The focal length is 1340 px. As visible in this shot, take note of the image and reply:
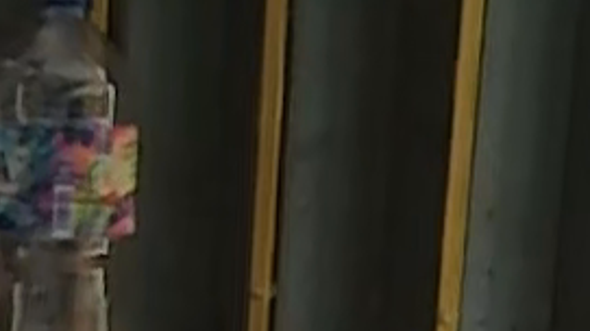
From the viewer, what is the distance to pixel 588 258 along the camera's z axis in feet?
3.87

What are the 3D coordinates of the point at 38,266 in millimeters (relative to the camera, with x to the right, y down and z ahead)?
(-145, 57, 750)

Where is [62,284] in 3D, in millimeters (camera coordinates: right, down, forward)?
(-132, 67, 751)

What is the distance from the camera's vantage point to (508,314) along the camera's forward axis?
1.18 metres

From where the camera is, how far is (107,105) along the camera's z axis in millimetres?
729

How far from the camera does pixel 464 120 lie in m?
1.03

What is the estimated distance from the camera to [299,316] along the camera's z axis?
3.734ft

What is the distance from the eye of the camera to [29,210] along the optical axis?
72.0 centimetres

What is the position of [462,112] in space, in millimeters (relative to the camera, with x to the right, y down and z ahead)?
(126, -40, 1018)

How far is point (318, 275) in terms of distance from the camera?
1121mm

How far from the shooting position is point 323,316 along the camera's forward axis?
1.13 m

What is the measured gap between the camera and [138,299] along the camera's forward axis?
1.14 metres

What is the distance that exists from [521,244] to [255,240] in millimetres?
231

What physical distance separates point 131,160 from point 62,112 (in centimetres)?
4.6
